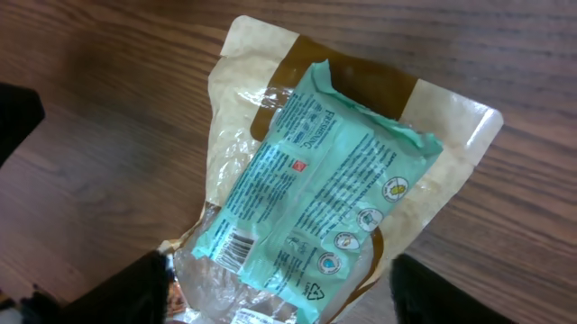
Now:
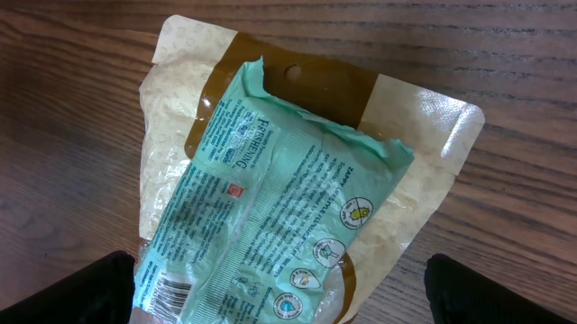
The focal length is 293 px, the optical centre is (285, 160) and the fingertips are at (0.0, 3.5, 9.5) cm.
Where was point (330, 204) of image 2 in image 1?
[375, 181]
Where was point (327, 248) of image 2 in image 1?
[369, 216]
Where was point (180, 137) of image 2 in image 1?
[247, 120]
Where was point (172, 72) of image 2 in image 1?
[241, 65]
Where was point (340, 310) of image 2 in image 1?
[367, 273]
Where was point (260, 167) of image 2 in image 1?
[322, 148]
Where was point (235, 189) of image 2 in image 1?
[299, 165]
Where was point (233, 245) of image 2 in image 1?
[291, 210]
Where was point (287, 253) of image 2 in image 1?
[334, 219]
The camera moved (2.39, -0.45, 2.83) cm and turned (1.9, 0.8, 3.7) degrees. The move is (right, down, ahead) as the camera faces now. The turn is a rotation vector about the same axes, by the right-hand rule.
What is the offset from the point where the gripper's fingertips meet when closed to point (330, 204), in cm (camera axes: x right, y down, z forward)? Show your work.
Match in image 1: (375, 181)
Lens distortion: small
Without the rotation = (375, 181) rotated by (-1.9, -0.8, -3.7) degrees = (372, 185)
Shift in x = 372 - 330 = 42 px
Pixels from centre = 372 - 285 = 87 px
Depth = (focal length · move right - pixels from centre · move ahead) / shift = (293 · 2.39 - 87 · 2.83) / 42 = (700.27 - 246.21) / 42 = 454.06 / 42 = 10.8 cm
Right of the camera = (x - centre x) · depth / focal length = (330 - 285) · 10.8 / 293 = 1.7 cm
Down from the camera = (y - centre y) · depth / focal length = (204 - 160) · 10.8 / 293 = 1.6 cm
Offset = (right, down, depth) - fingertips = (1.7, 1.6, 10.8) - (0.0, 3.5, 9.5) = (1.7, -1.9, 1.3) cm
If I closed now, would that point be between the fingertips? no
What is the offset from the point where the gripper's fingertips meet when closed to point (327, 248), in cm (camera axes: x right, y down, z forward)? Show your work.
Match in image 1: (369, 216)
Lens distortion: small
Without the rotation = (369, 216) rotated by (-1.9, -0.8, -3.7) degrees = (369, 220)
Shift in x = 369 - 327 = 42 px
Pixels from centre = 369 - 285 = 84 px
Depth = (focal length · move right - pixels from centre · move ahead) / shift = (293 · 2.39 - 84 · 2.83) / 42 = (700.27 - 237.72) / 42 = 462.55 / 42 = 11.0 cm
Right of the camera = (x - centre x) · depth / focal length = (327 - 285) · 11.0 / 293 = 1.6 cm
Down from the camera = (y - centre y) · depth / focal length = (248 - 160) · 11.0 / 293 = 3.3 cm
Offset = (right, down, depth) - fingertips = (1.6, 3.3, 11.0) - (0.0, 3.5, 9.5) = (1.6, -0.2, 1.5) cm
If I closed now, would that point be between the fingertips? maybe
